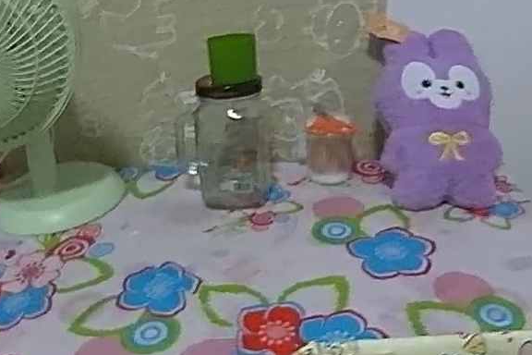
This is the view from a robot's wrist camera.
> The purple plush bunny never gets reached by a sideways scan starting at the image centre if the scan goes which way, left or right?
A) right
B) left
B
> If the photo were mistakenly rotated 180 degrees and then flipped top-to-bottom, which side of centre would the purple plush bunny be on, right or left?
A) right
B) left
B
